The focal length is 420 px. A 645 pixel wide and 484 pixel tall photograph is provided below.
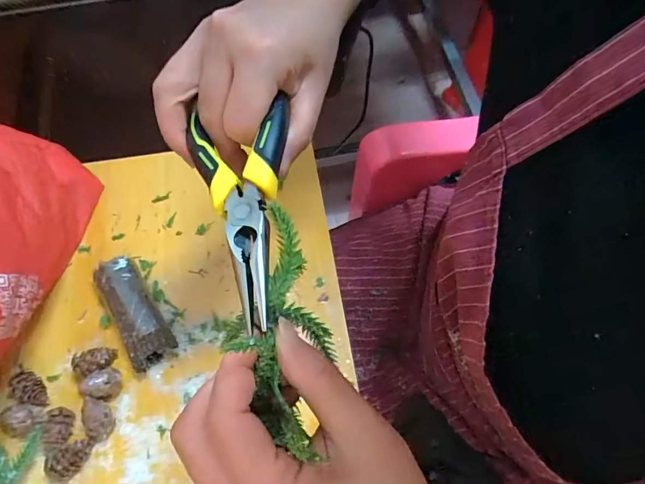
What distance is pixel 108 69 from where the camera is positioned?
66.7cm

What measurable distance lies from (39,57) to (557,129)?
70.0 centimetres

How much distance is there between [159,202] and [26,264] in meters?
0.141

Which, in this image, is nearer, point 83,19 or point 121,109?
point 83,19

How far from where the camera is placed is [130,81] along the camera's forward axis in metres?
0.701

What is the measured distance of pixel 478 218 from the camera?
0.258 meters

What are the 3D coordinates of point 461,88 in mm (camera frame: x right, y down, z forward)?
(372, -410, 1136)

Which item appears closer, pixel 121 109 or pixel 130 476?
pixel 130 476

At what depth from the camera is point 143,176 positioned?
18.49 inches

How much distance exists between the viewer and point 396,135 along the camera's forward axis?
501mm

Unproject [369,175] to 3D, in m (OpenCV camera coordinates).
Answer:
(0.057, -0.082, 0.520)

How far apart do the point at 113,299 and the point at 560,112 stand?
14.69 inches

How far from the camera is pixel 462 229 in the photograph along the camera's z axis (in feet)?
0.882

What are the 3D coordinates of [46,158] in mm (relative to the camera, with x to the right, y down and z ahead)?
(-277, -84, 426)

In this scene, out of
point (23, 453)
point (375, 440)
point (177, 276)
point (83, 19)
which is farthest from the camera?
point (83, 19)

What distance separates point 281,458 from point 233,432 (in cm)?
1.9

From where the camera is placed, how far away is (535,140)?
228mm

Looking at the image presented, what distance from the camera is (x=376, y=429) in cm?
16.9

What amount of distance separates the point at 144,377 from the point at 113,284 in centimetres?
9.0

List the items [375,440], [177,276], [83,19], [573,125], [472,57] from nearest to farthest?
1. [375,440]
2. [573,125]
3. [177,276]
4. [83,19]
5. [472,57]

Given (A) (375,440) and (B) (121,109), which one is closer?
(A) (375,440)

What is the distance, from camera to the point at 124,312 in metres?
0.379
